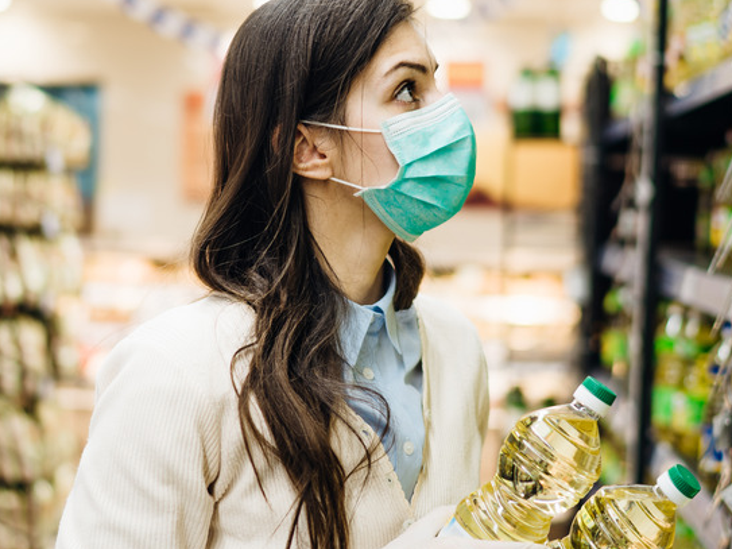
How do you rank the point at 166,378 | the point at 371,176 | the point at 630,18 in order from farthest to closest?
the point at 630,18, the point at 371,176, the point at 166,378

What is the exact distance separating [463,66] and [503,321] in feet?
12.2

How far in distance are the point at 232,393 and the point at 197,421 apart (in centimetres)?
7

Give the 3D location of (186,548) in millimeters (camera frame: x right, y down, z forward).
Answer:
(-227, 347, 1195)

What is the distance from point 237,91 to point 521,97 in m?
3.46

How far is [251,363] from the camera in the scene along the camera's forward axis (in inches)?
48.9

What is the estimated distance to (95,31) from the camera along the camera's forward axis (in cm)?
883

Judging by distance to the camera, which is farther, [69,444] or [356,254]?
[69,444]

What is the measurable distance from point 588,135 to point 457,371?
9.33 ft

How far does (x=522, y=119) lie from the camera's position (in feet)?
15.2

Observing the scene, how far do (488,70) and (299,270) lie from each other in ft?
24.8

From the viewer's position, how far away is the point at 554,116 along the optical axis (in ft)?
15.2

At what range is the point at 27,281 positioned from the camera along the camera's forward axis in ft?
14.2

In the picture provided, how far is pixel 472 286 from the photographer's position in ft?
19.5

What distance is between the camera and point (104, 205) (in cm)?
883

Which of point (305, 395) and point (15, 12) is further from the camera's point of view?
point (15, 12)

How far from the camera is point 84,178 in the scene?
8904 millimetres

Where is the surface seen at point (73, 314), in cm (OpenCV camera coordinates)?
(-149, 21, 481)

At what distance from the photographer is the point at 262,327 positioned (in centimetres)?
129

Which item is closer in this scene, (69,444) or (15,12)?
(69,444)

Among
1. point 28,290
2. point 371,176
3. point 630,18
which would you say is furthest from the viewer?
point 630,18

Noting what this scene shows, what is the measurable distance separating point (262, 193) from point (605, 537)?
0.69m

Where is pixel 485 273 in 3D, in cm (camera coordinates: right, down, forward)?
(75, -1, 603)
